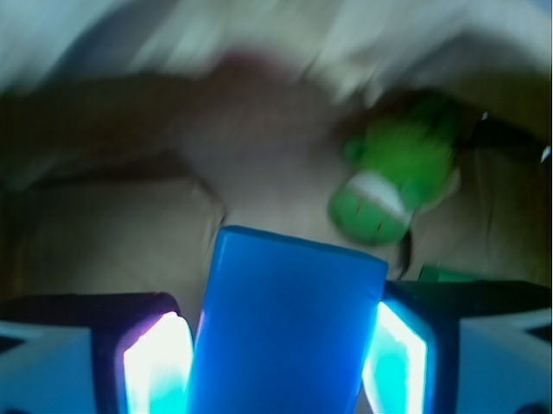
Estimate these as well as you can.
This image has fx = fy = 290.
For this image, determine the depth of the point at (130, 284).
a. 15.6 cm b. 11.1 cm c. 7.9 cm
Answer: a
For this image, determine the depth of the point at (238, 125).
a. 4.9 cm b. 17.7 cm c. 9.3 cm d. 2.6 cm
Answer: b
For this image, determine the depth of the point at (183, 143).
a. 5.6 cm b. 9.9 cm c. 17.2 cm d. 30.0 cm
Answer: c
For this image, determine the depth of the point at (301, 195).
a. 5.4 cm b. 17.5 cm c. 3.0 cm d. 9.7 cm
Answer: b
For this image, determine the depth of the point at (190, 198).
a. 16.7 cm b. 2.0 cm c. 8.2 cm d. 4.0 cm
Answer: a
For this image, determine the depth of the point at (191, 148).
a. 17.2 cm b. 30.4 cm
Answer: a
